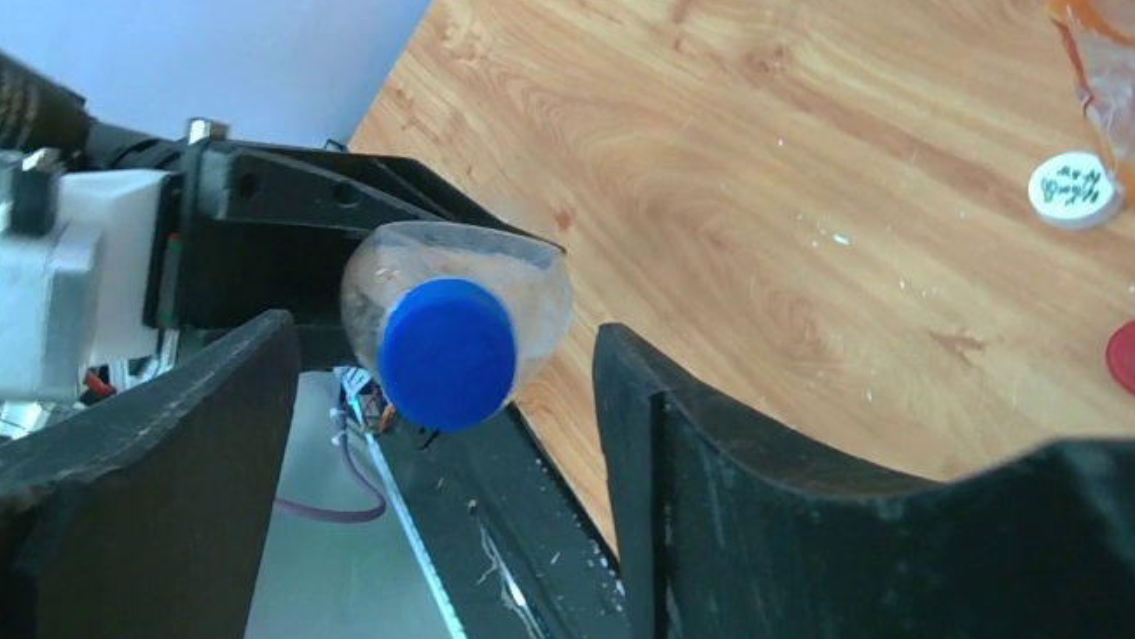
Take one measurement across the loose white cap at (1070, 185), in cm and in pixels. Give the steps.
True size ≈ 3.2 cm
Edges: (1055, 155), (1091, 227)
Size in pixels = √((1091 - 1055)² + (227 - 155)²) = 80 px
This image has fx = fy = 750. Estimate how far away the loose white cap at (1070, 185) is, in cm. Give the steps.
Distance = focal length · true size / size in pixels = 750 · 3.2 / 80 = 30.0 cm
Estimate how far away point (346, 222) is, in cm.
24.3
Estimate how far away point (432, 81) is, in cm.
72.4
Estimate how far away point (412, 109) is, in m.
0.739
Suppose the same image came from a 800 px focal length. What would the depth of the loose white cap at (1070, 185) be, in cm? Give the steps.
Distance = focal length · true size / size in pixels = 800 · 3.2 / 80 = 32.0 cm
